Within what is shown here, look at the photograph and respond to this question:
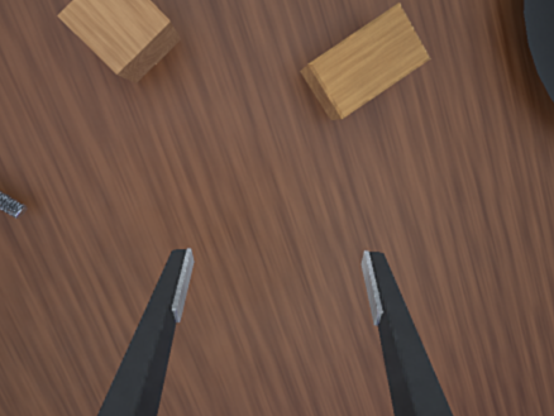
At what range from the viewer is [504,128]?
8.71 inches

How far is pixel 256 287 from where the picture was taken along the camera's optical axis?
0.733 feet

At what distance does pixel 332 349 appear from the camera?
0.238 m

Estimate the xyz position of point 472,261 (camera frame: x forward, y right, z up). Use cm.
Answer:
(23.7, 12.2, -3.3)

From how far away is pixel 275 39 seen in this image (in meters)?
0.195

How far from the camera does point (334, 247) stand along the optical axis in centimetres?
22.4

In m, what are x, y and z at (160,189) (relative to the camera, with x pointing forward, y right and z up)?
(0.205, -0.065, 0.011)

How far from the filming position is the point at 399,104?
211 mm

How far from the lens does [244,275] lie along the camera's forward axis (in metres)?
0.221

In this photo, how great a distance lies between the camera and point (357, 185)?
0.218 m

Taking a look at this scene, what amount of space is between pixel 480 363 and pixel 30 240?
0.282 meters

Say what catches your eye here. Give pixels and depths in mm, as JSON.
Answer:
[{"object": "cube", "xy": [120, 24], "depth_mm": 155}, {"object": "block", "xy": [366, 63], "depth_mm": 180}]
